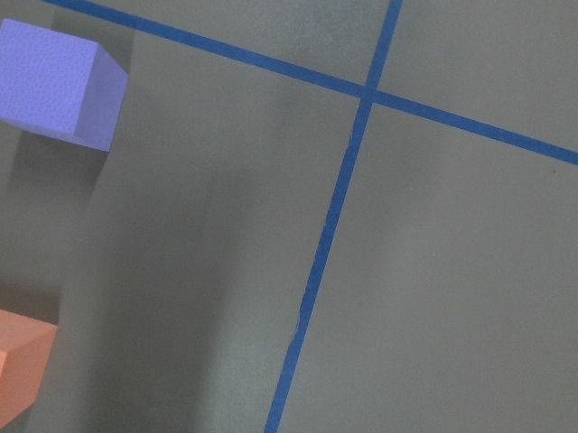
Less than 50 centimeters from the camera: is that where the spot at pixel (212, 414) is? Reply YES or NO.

YES

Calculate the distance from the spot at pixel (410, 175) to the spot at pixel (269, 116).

12.0 centimeters

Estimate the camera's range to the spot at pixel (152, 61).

31.7 centimeters

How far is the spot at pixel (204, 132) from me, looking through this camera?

31.9 centimeters

